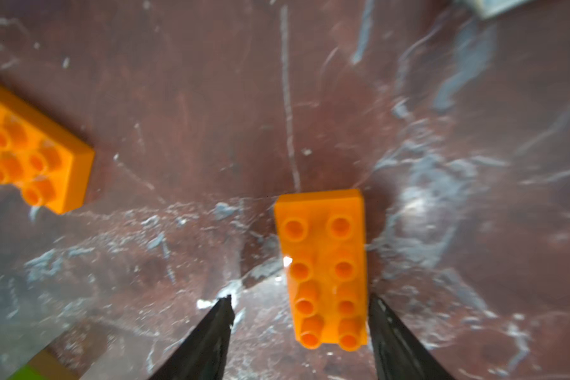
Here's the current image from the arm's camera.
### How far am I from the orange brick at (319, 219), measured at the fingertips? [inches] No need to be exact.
2 inches

